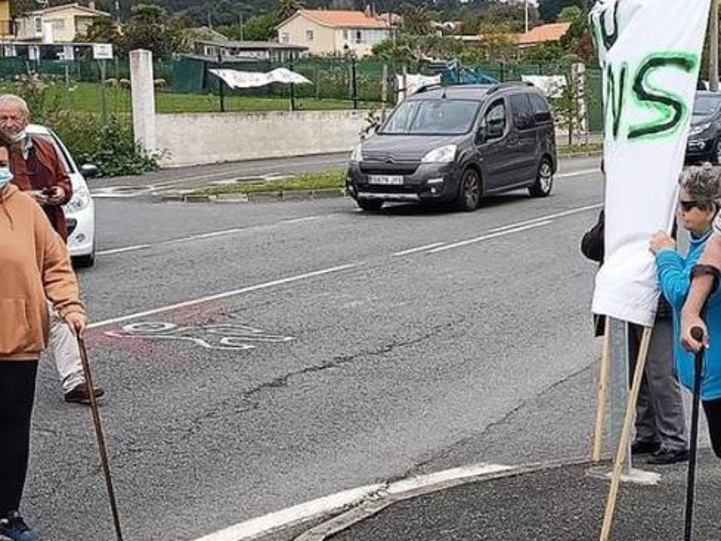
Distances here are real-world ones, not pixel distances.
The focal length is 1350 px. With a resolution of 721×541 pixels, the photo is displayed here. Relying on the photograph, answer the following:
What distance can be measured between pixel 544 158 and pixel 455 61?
27084 mm

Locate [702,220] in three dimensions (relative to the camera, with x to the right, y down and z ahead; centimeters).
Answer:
(135, -20, 523)

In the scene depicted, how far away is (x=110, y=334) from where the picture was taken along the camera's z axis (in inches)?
419

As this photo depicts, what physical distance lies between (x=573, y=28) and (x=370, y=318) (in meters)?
58.0

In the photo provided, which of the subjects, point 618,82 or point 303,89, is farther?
point 303,89

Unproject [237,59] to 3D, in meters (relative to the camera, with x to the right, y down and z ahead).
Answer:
(-3.34, -5.78, 37.63)

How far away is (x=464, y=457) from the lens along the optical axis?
23.5ft

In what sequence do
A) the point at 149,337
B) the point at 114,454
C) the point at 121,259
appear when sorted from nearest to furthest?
the point at 114,454
the point at 149,337
the point at 121,259

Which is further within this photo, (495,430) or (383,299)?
(383,299)

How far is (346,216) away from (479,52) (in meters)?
49.3

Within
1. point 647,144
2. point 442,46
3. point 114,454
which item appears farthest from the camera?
point 442,46

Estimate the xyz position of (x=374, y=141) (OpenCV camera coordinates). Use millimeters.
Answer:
(221, -1953, 20465)

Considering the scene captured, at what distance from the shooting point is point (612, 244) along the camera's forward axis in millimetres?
5697

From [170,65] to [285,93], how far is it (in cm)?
320

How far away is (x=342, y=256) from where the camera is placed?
15141 mm

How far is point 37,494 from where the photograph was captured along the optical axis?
265 inches

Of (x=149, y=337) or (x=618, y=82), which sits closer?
(x=618, y=82)

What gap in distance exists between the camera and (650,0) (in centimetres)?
557

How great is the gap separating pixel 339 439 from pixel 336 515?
1445 mm

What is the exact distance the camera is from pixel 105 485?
6.88m

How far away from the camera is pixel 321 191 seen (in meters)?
23.9

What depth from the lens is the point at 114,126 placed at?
3074cm

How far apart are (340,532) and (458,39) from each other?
72.3 meters
